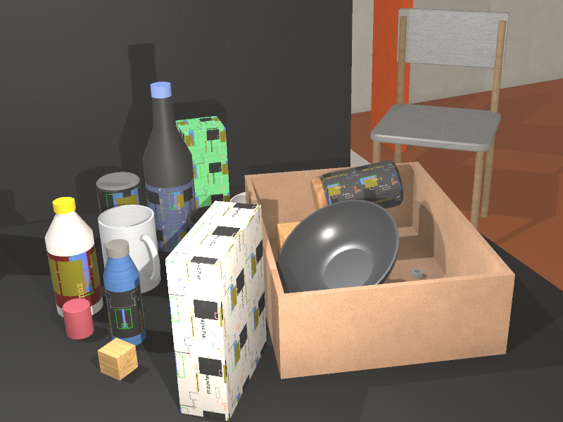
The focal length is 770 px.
The direct distance between the box at pixel (x=217, y=308) and the bottle at pixel (x=72, y=257) works out to 32.7 cm.
Seen from the camera, the bottle at pixel (x=72, y=257) lies at a depth of 107.3 cm.
The spot at (x=9, y=201) has a depth from the camera of 156.2 cm.
In camera coordinates, the spot at (x=464, y=236) has a depth of 110.2 cm.
